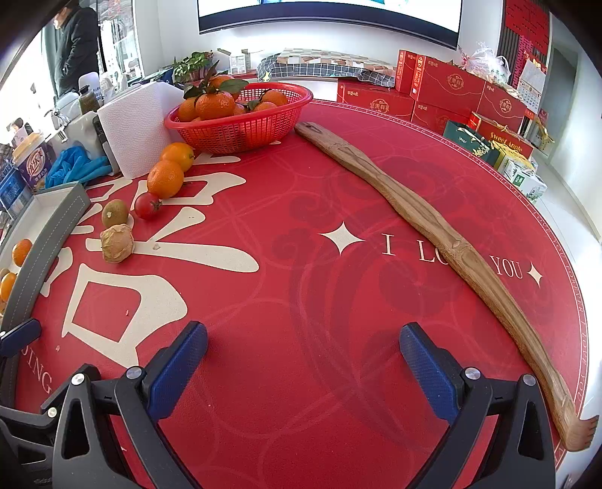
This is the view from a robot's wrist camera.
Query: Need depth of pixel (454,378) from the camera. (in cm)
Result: About 6.1 cm.
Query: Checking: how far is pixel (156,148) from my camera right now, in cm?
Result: Around 19.7 cm.
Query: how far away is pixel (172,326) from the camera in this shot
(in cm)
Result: That's 11.3 cm.
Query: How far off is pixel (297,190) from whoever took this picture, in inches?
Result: Approximately 7.1 in.
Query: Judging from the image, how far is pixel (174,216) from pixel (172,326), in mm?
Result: Roughly 94 mm.
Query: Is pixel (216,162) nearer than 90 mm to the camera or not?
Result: No
